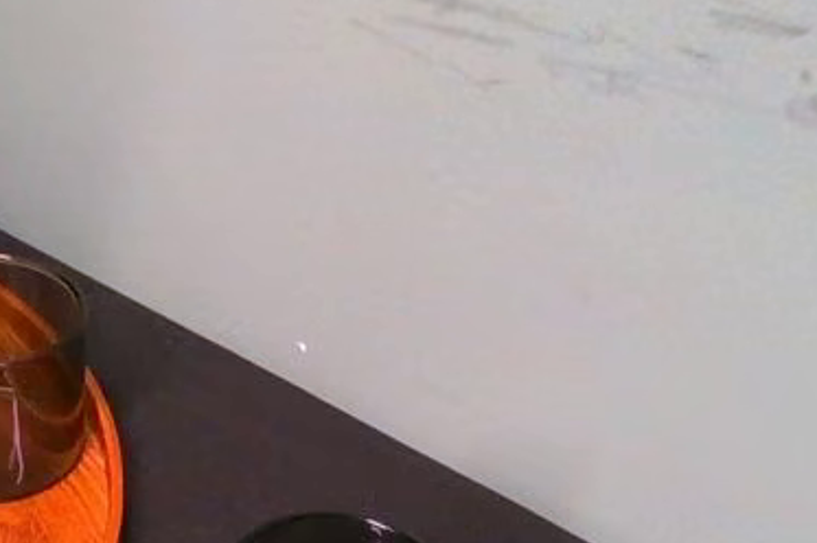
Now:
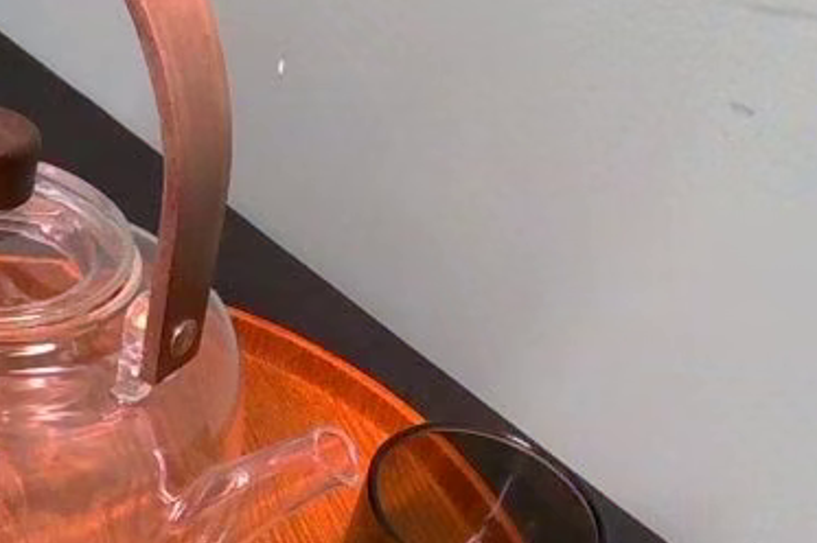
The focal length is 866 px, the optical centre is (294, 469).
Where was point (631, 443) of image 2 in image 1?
[194, 277]
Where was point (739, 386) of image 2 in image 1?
[247, 206]
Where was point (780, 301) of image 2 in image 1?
[251, 125]
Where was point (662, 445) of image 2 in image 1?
[215, 273]
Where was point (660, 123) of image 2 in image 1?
out of view
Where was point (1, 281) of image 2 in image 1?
out of view
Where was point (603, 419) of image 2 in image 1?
[170, 262]
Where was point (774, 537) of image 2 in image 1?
[307, 328]
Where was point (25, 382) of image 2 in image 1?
out of view
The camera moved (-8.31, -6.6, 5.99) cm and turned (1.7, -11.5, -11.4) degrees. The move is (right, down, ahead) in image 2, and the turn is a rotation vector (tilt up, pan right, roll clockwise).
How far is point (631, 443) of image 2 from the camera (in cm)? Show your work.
Same point in image 1: (194, 277)
Lens distortion: small
Without the rotation = (194, 277) rotated by (-1.7, 11.5, 11.4) degrees = (405, 305)
Disparity in x = 405 - 631 = -226 px
Pixels from centre = 405 - 294 = 111 px
Depth = (focal length * move right - pixels from centre * move ahead) / disparity = (866 * (-8.31) - 111 * 5.99) / (-226) = (-7196.46 - 664.89) / (-226) = -7861.35 / (-226) = 34.8 cm
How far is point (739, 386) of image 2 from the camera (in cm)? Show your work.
Same point in image 1: (247, 206)
Lens distortion: small
Without the rotation = (247, 206) rotated by (-1.7, 11.5, 11.4) degrees = (471, 243)
Disparity in x = 471 - 739 = -268 px
Pixels from centre = 471 - 294 = 177 px
Depth = (focal length * move right - pixels from centre * move ahead) / disparity = (866 * (-8.31) - 177 * 5.99) / (-268) = (-7196.46 - 1060.23) / (-268) = -8256.69 / (-268) = 30.8 cm
